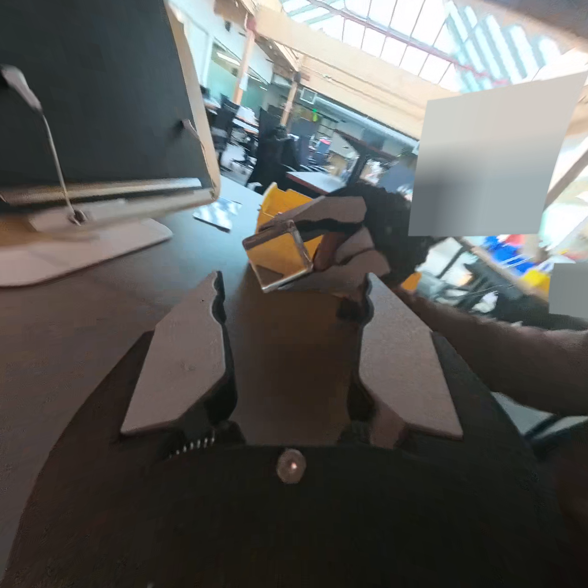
Q: Which of the point at (153, 255) and the point at (557, 217) is the camera farther from?
A: the point at (557, 217)
Q: From the camera, how far is the point at (26, 225)? No need to be exact. Don't use digits.
A: seventeen centimetres
Q: Where along the depth axis is the point at (318, 275), counting from the camera? No need to be exact. Don't use digits.
A: nineteen centimetres
Q: Say the depth of the point at (156, 20). No need to be exact. Don't use digits.
A: twenty-eight centimetres
Q: If you stretched a string from the point at (557, 217) straight to the point at (239, 511), how long would it be? No need to be exact. Don't use digits.
A: six hundred five centimetres
Q: Are the camera and the point at (449, 412) separated by more than 13 centimetres? (yes/no)
A: no
